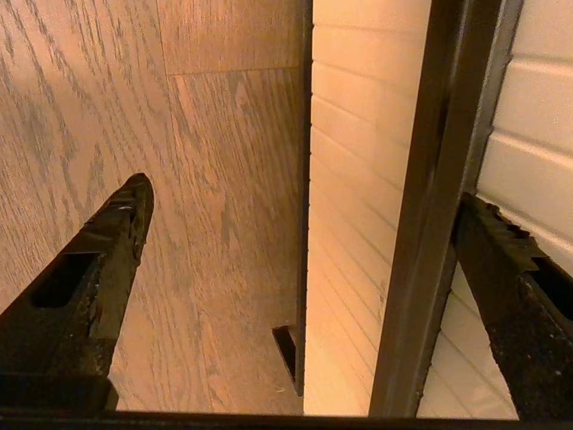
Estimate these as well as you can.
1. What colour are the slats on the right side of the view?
Cream or off-white
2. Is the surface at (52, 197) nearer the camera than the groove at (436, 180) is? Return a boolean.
False
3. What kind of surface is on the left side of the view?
A wood-grain surface, like floorboards
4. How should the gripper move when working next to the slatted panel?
Move slowly and keep the fingers from scraping or knocking the panel and its dark edge.
